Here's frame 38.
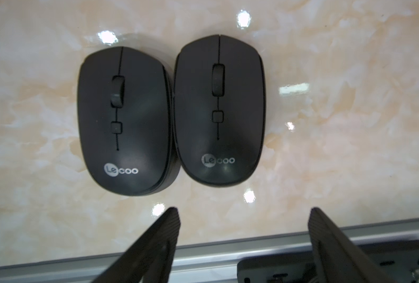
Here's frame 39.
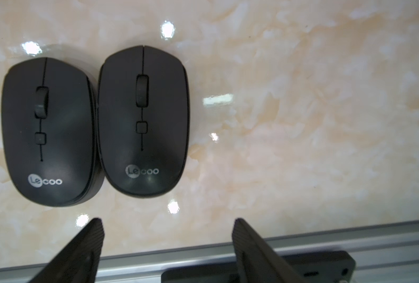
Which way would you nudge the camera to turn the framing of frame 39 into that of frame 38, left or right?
left

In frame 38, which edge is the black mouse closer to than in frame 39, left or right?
right

